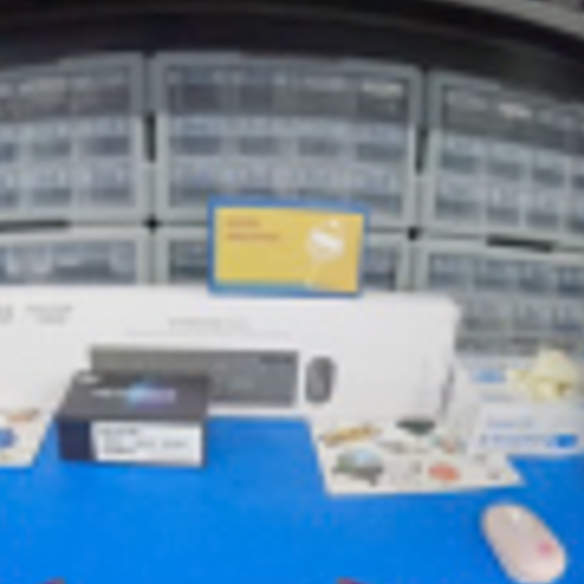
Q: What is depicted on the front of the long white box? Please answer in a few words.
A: A dark keyboard and mouse
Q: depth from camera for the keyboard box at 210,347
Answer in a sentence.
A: Its depth is about 58.5 cm.
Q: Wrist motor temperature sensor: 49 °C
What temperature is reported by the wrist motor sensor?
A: The wrist motor sensor reports a temperature of 49 °C.
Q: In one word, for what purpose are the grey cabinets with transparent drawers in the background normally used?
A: Storage
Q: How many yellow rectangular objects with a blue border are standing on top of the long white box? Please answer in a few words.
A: One yellow object
